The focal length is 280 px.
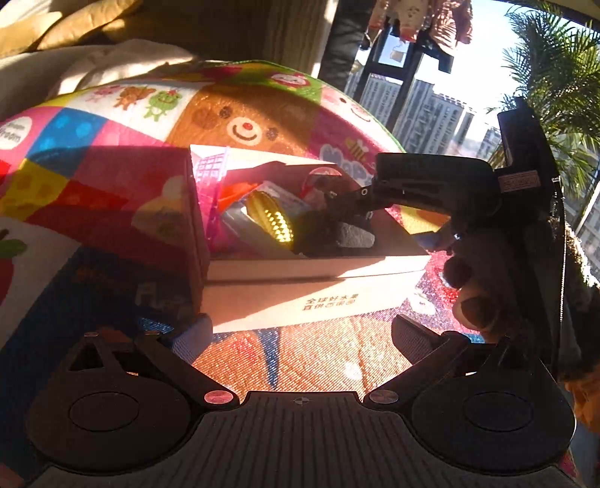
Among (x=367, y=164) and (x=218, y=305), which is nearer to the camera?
(x=218, y=305)

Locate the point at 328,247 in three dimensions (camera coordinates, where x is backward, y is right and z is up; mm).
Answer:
(-215, 21, 0)

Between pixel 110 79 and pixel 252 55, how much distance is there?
0.548 metres

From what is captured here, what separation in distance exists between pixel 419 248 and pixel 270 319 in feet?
0.493

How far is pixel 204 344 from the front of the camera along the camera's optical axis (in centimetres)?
12.2

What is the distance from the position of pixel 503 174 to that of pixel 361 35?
1.115 metres

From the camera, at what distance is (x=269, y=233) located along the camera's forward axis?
0.683 feet

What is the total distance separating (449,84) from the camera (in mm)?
1938

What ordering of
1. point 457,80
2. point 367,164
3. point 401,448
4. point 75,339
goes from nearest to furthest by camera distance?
point 401,448
point 75,339
point 367,164
point 457,80

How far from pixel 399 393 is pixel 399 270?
175mm

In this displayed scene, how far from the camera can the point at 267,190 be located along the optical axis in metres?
0.291

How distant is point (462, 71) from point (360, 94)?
4.775 feet

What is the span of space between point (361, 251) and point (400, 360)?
3.92 inches

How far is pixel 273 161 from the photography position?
0.330 metres

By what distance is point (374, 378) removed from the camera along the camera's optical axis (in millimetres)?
193

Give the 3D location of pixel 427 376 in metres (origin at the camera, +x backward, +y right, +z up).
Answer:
(-0.068, 0.036, -0.037)

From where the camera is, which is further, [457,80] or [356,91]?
[356,91]

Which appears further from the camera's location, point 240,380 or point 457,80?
point 457,80

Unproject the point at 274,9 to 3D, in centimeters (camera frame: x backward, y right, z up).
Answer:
(-70.6, -9.1, 82.4)

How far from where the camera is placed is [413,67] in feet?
7.087

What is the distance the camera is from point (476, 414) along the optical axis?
0.153 feet

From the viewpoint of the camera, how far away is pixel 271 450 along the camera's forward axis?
4.4cm

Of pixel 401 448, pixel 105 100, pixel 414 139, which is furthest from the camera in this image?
pixel 414 139
